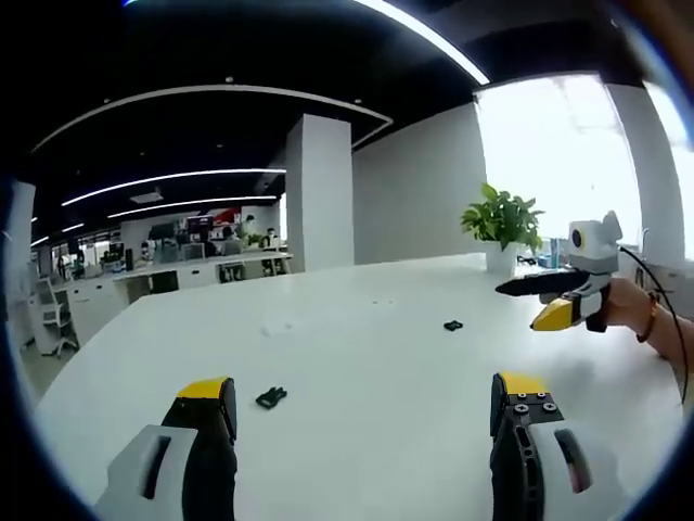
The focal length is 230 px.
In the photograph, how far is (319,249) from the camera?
2.654m

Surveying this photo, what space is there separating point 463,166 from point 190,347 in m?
2.709

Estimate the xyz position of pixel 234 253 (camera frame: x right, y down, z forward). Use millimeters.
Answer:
(-2152, -347, 3609)

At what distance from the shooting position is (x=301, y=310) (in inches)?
18.73

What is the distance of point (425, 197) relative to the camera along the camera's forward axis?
265.2 cm

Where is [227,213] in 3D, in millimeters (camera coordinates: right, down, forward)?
(-3134, -1439, 4750)

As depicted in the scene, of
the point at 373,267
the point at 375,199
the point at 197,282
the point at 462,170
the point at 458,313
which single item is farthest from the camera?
the point at 375,199

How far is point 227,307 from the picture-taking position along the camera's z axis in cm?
49.3

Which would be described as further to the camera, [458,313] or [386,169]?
[386,169]

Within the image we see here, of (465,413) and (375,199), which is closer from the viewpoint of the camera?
(465,413)

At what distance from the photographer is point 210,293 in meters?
0.636

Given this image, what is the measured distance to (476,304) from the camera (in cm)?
45.8

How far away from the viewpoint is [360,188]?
11.786ft

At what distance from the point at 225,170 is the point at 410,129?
3606 millimetres

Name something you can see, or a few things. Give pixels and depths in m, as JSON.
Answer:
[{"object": "table", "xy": [358, 358], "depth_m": 0.281}]

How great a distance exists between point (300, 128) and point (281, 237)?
3009 millimetres

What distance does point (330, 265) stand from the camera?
108.28 inches

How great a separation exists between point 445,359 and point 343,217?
2.612m
